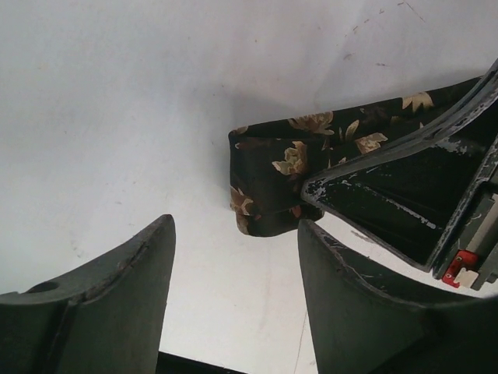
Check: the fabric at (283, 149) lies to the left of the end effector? No
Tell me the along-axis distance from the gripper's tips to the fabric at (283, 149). 5.7 cm
